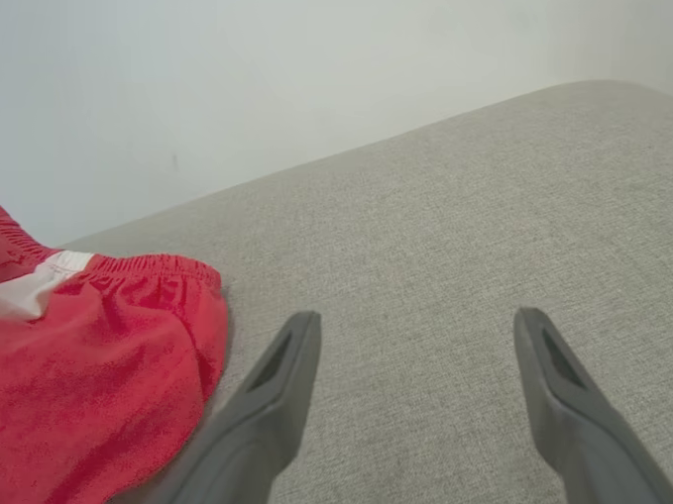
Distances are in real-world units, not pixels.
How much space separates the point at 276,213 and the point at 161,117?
30.5 centimetres

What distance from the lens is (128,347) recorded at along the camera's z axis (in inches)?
8.41

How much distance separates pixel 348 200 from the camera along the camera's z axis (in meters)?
0.35

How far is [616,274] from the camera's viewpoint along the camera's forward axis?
8.26 inches

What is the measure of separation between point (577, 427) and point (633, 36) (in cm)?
66.2

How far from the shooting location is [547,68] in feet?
1.93

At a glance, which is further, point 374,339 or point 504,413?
point 374,339

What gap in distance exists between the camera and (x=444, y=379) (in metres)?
0.19

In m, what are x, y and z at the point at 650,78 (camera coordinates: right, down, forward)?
(0.401, -0.228, 0.587)

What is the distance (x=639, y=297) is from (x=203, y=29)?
52.5 cm

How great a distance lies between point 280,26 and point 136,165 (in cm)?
23.3

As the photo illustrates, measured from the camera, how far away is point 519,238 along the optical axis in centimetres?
25.4

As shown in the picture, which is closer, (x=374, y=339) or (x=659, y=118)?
(x=374, y=339)

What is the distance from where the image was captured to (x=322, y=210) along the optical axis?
1.159ft

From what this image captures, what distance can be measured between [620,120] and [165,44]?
0.47 meters

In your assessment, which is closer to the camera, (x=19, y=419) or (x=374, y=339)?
(x=19, y=419)

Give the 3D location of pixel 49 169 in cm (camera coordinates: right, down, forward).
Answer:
(-32.1, -9.0, 63.4)

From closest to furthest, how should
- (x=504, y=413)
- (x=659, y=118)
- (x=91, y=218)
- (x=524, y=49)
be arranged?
(x=504, y=413)
(x=659, y=118)
(x=524, y=49)
(x=91, y=218)

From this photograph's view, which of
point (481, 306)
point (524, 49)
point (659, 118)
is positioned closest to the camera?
point (481, 306)

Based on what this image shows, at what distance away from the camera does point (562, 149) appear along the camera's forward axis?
1.077 feet

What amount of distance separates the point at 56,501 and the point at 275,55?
509 mm

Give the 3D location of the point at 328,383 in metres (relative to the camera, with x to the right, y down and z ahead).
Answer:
(-0.004, 0.057, 0.212)

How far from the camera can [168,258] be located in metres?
0.28
